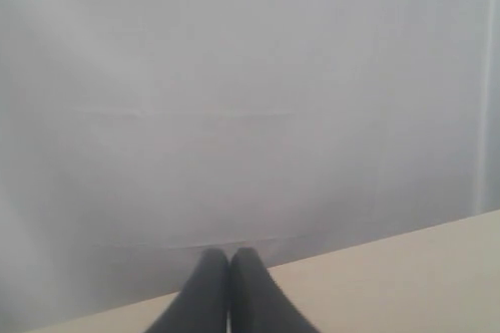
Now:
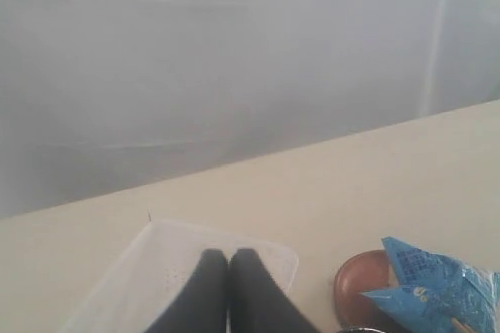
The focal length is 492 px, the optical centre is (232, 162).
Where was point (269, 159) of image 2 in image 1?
[323, 260]
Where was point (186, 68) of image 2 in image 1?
[241, 173]
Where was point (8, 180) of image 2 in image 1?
[77, 281]
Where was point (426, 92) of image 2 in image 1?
[478, 190]
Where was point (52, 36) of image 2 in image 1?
[123, 150]
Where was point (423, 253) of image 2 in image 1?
out of view
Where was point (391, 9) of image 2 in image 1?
[434, 113]
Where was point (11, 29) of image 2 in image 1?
[89, 145]
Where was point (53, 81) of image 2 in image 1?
[122, 189]
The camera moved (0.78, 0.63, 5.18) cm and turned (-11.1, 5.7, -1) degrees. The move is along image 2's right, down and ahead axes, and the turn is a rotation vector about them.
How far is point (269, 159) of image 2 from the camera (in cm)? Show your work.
Same point in image 1: (323, 260)
Lens distortion: small
Corrected for the turn = (323, 260) rotated by (11.1, -5.7, 1) degrees = (271, 164)
Disparity in y = 164 − 159 = 5 px, too small to triangulate
Depth ≈ 75.6 cm
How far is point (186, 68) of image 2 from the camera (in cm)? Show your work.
Same point in image 1: (241, 173)
Lens distortion: small
Corrected for the turn = (241, 173) rotated by (11.1, -5.7, 1) degrees = (192, 76)
Disparity in y = 76 − 68 = 8 px, too small to triangulate
Depth ≈ 95.2 cm
